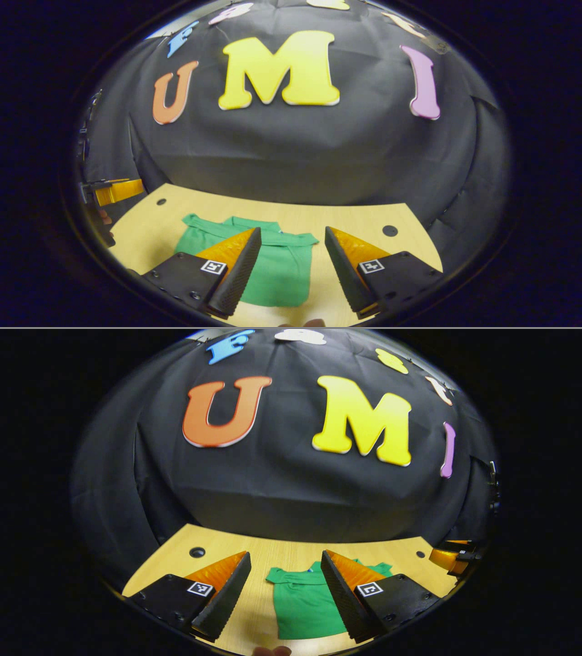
- distance the green shirt near (304, 601) to pixel (366, 585): 0.282 m
- the light wooden table near (218, 546) depth value: 0.390 m
- pixel (327, 572) depth (from camera): 0.114 m
- farther from lens, pixel (235, 468) or the green shirt near (304, 601): pixel (235, 468)
- estimated depth of pixel (366, 585): 0.064 m
- depth of pixel (185, 507): 0.418 m
